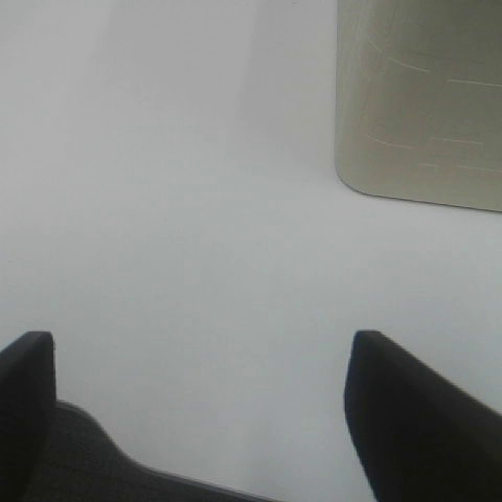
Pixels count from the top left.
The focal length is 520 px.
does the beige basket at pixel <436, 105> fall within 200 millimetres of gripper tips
Nope
